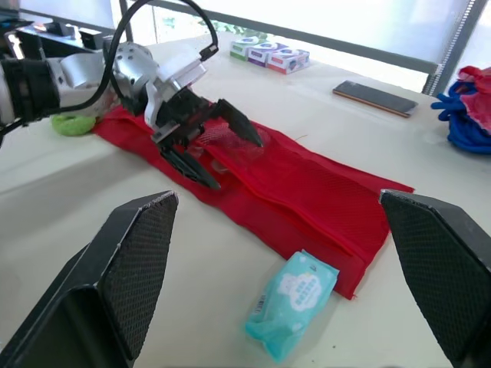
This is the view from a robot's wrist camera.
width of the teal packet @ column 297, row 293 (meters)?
0.044

